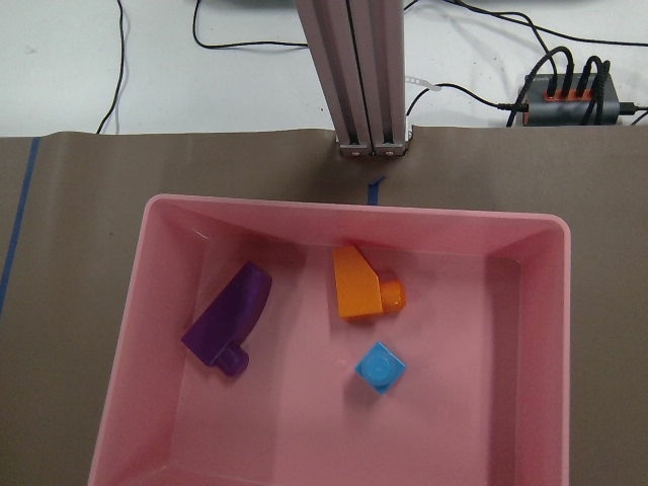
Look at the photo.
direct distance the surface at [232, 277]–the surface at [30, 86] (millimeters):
535
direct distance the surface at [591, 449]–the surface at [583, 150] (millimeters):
258
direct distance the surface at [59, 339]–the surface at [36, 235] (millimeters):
123
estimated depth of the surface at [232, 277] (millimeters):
428
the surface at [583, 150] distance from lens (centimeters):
43
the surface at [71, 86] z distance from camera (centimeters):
70
